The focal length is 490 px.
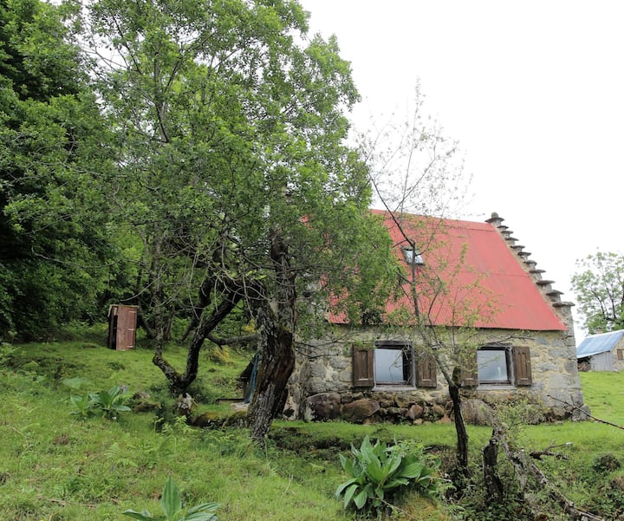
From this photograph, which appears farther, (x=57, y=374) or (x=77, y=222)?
(x=57, y=374)

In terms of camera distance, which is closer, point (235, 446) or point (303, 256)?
point (235, 446)

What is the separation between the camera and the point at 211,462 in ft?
21.0

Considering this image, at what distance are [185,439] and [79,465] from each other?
186 cm

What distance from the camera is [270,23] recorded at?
8117mm

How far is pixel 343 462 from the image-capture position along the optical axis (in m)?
5.90

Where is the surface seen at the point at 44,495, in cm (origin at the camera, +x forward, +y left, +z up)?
(479, 260, -228)

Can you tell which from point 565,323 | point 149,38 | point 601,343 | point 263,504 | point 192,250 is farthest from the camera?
point 601,343

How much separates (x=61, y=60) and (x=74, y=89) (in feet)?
12.6

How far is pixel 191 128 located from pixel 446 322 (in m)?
6.55

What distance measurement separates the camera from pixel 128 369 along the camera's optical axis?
15.1m

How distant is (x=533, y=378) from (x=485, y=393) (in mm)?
1696

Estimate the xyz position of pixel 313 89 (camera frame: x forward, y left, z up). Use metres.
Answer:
(8.96, -0.02, 3.11)

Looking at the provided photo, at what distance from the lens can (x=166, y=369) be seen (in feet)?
35.9

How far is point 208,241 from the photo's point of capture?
7586mm

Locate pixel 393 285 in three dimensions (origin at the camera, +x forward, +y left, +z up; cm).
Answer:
(892, -147, -46)

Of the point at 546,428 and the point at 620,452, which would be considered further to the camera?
the point at 546,428

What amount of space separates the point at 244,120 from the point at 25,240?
620cm

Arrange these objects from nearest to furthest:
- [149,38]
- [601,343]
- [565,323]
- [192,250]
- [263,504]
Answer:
1. [263,504]
2. [149,38]
3. [192,250]
4. [565,323]
5. [601,343]

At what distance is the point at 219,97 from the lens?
7613mm

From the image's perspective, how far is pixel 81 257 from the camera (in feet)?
38.0

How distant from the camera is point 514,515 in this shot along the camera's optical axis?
687 centimetres

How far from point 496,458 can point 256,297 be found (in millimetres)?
4509
